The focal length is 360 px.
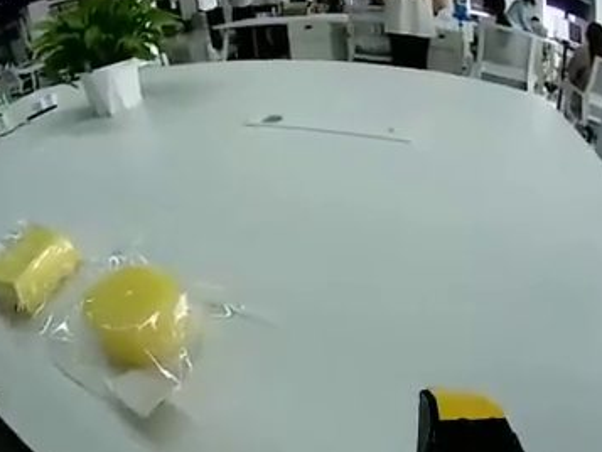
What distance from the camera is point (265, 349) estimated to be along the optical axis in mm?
248

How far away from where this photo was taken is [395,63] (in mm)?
2492

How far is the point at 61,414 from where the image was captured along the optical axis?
186 millimetres

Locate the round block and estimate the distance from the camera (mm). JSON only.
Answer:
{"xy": [135, 312], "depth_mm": 223}

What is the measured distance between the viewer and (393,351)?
246 mm

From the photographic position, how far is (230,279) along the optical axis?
1.007 feet

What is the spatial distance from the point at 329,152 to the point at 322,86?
14.76 inches

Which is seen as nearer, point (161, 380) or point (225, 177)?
point (161, 380)

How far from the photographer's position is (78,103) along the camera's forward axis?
952 millimetres

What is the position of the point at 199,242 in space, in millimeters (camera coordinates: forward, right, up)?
(348, -102, -16)

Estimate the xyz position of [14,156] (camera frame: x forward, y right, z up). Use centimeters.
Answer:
(62.6, -66.0, 18.0)

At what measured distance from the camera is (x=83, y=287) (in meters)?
0.293

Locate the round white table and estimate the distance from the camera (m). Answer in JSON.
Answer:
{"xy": [425, 265], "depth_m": 0.317}

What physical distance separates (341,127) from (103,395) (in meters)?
0.520

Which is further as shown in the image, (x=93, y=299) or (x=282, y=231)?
(x=282, y=231)

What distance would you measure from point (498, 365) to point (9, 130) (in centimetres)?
129.6

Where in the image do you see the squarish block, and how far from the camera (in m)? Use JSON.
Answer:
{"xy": [31, 265], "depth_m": 0.265}

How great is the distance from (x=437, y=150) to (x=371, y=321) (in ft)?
1.127

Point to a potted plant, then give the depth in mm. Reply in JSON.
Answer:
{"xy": [108, 59], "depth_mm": 677}

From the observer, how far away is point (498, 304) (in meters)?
0.276

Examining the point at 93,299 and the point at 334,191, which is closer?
the point at 93,299
